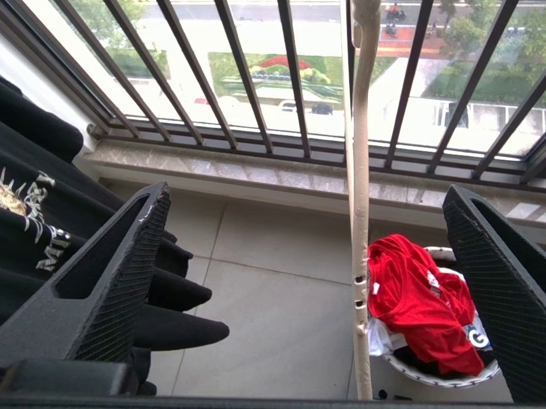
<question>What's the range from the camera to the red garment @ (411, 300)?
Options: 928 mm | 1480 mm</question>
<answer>928 mm</answer>
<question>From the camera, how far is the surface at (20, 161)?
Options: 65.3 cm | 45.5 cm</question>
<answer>45.5 cm</answer>
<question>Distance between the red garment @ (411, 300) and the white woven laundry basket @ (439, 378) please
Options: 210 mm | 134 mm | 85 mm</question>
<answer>210 mm</answer>
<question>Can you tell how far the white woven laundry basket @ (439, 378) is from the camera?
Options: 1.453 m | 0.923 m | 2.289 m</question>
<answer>0.923 m</answer>
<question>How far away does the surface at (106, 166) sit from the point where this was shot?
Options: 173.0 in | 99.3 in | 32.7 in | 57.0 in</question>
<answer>57.0 in</answer>
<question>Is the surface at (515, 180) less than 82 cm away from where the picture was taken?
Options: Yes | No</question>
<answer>No</answer>
